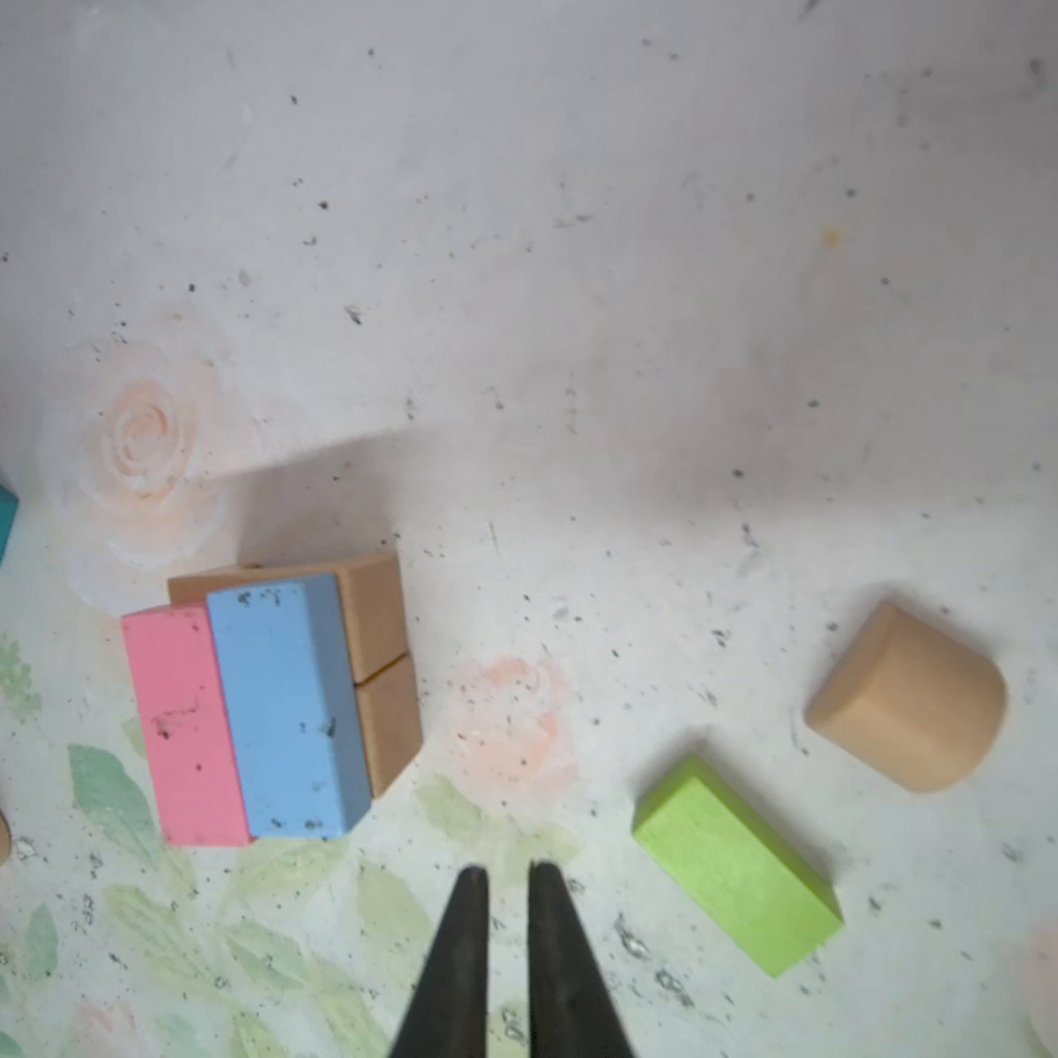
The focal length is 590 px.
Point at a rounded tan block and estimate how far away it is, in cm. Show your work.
Pixel: (909, 697)
Edges: (873, 768), (957, 635)
Span in pixels = √((957 - 873)² + (768 - 635)²) = 157 px
Real span ≈ 3.5 cm
Depth = focal length · real span / span in pixels = 590 · 3.5 / 157 = 13.2 cm
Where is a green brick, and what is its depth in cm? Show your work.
Pixel: (735, 865)
Edges: (700, 904), (775, 831)
Span in pixels = √((775 - 700)² + (904 - 831)²) = 105 px
Real span ≈ 2.7 cm
Depth = focal length · real span / span in pixels = 590 · 2.7 / 105 = 15.2 cm
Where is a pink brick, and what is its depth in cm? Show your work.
Pixel: (184, 724)
Edges: (162, 608), (209, 846)
Span in pixels = √((209 - 162)² + (846 - 608)²) = 243 px
Real span ≈ 6.0 cm
Depth = focal length · real span / span in pixels = 590 · 6.0 / 243 = 14.6 cm
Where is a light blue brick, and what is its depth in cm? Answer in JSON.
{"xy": [281, 706], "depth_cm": 14.6}
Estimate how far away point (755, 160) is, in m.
0.14
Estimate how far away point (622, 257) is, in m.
0.15
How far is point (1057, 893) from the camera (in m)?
0.15
